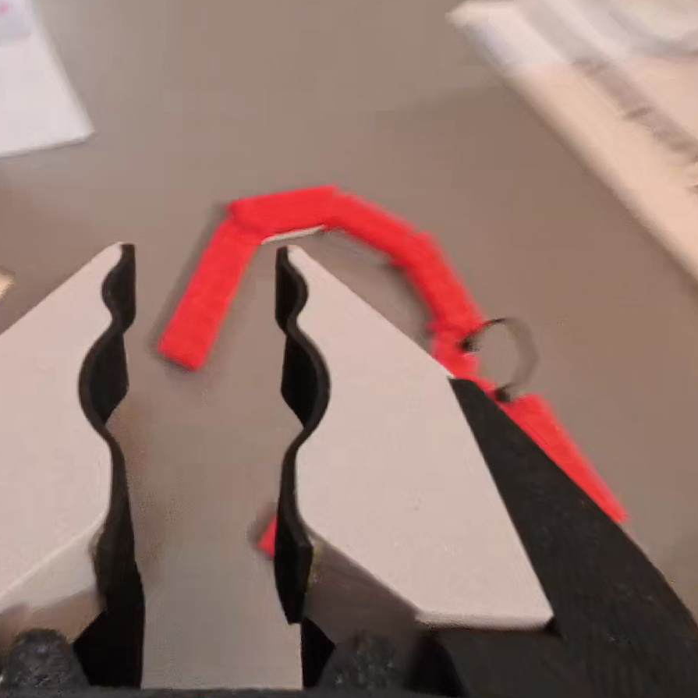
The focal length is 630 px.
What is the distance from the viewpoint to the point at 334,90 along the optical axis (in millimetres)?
314

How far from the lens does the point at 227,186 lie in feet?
0.85

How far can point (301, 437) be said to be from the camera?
0.304ft

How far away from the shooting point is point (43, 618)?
0.208 ft

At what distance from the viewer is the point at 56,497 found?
71 mm

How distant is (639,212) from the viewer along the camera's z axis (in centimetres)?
35.3

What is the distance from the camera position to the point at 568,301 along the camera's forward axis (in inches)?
11.90

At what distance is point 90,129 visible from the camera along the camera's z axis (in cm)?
24.3

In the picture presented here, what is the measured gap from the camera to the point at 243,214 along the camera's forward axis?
0.24 m
